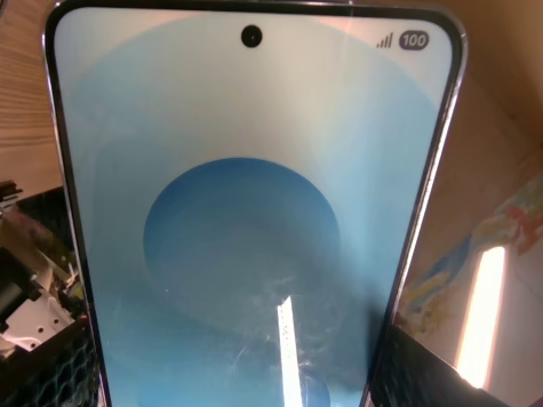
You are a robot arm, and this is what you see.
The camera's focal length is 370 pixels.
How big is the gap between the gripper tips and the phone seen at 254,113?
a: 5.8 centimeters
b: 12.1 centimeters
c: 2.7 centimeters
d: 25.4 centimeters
a
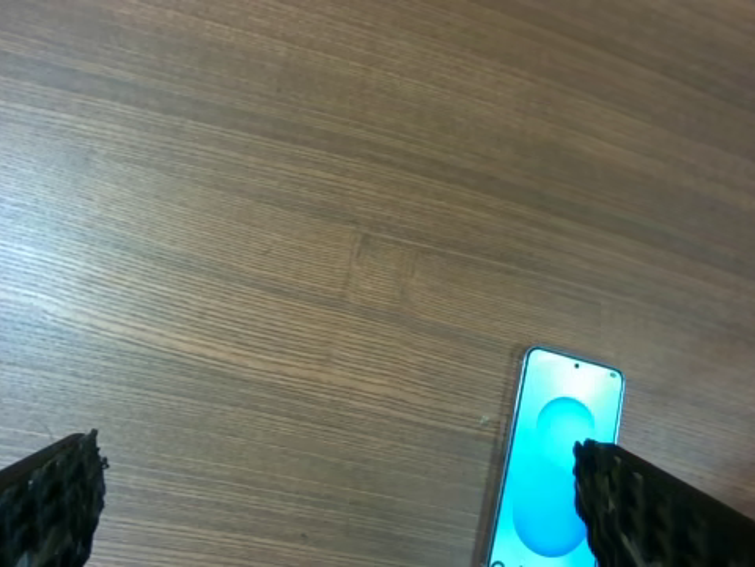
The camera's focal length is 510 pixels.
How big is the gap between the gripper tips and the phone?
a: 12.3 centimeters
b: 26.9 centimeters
b
